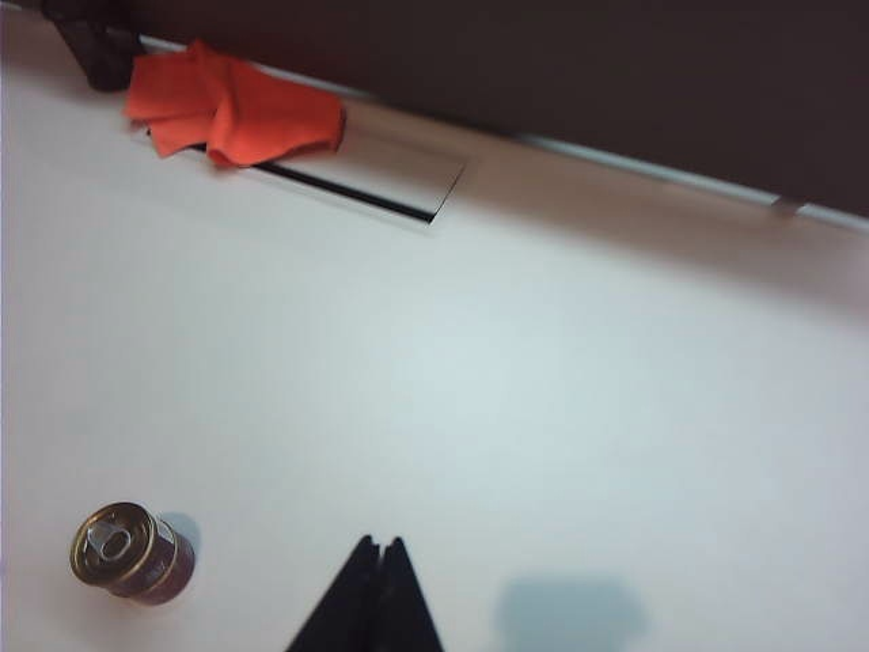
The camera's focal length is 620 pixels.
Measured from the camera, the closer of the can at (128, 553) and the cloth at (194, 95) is the can.
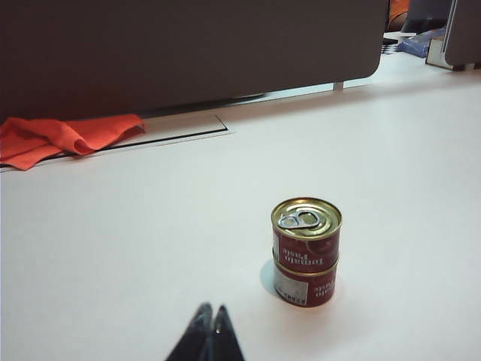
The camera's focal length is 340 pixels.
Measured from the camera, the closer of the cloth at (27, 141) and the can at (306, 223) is the can.
